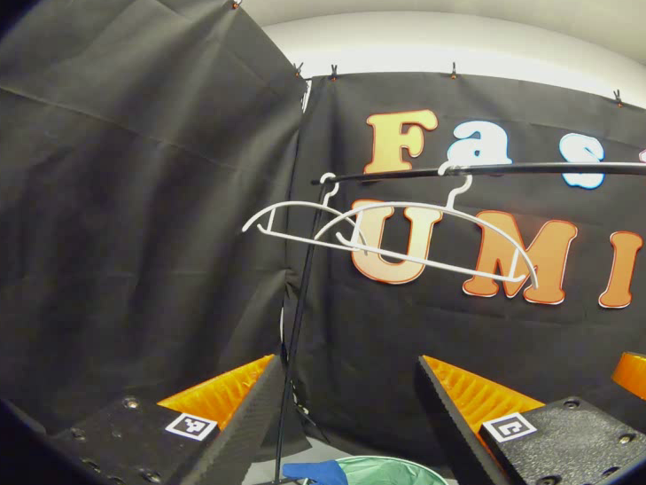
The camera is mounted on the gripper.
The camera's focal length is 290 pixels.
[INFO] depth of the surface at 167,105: 57.8cm.
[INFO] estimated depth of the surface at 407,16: 154.6cm.
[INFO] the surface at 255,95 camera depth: 88.9cm.
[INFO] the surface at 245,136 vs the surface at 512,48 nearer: The surface at 245,136.
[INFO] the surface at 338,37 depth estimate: 177.5cm.
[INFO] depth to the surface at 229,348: 90.4cm.
